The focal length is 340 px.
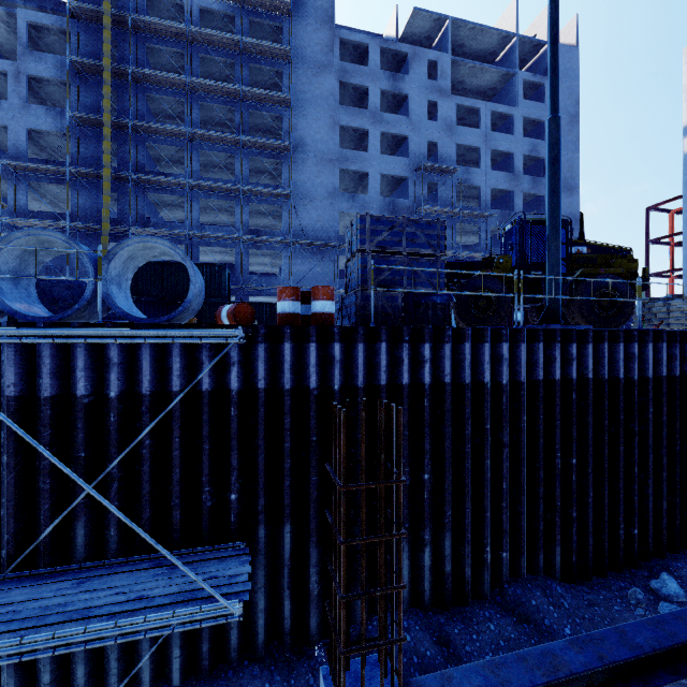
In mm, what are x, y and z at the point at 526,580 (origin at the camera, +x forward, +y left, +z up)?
(7980, -4252, -5499)

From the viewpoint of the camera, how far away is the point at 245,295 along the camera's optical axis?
1160 inches

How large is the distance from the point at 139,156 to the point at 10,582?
102 ft

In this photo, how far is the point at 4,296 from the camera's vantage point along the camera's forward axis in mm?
6195

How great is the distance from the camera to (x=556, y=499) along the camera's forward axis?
8320mm

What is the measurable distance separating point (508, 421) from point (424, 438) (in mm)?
2236

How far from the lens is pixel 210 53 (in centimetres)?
2878

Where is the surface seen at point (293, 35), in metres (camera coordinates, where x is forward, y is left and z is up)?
(30.48, 4.43, 27.29)

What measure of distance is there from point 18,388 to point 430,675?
7.06 meters

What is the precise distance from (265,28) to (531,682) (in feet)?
142

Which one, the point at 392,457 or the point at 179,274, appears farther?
the point at 179,274

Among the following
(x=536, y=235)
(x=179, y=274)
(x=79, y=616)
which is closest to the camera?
(x=79, y=616)

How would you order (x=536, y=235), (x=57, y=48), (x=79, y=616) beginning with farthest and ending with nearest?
(x=57, y=48) > (x=536, y=235) > (x=79, y=616)

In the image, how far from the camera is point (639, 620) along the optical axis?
370 centimetres

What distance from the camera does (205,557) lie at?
604 cm

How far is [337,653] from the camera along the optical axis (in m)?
2.66

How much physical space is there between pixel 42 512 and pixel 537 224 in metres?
15.6

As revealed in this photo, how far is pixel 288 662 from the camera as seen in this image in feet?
21.6

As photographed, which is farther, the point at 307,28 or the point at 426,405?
the point at 307,28

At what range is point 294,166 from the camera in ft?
100

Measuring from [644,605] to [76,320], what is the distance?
45.0 ft

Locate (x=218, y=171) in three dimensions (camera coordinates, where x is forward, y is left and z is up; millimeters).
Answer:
(33062, 12037, 16583)

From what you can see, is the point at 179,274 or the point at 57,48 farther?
the point at 57,48
